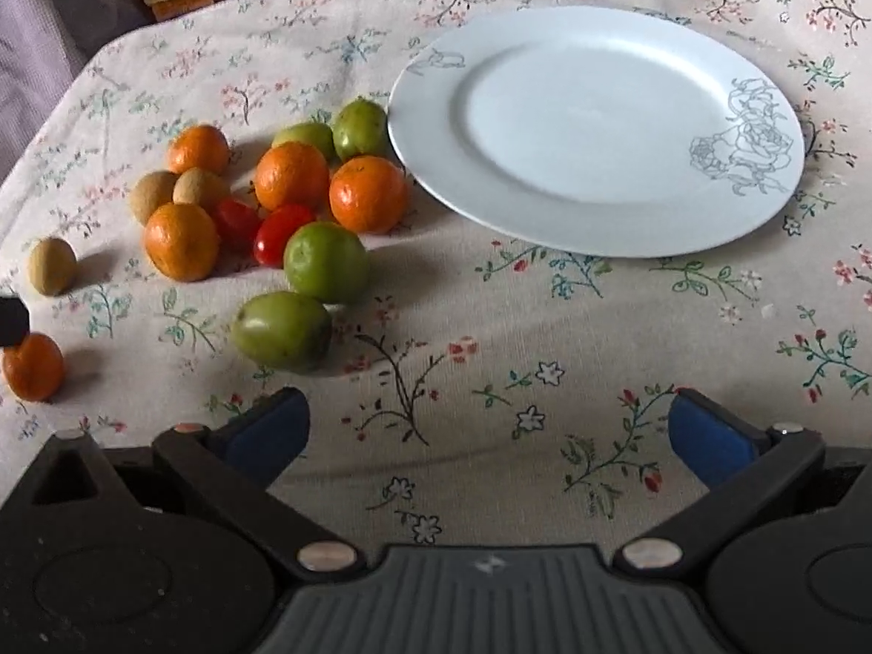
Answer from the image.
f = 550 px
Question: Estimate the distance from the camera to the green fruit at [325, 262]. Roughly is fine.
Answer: In camera coordinates, the green fruit at [325, 262] has a depth of 18 cm.

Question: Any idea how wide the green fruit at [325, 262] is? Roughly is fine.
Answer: From the image, the width of the green fruit at [325, 262] is estimated at 3 cm.

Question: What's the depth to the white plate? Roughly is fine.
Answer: The distance from the camera to the white plate is 26 cm.

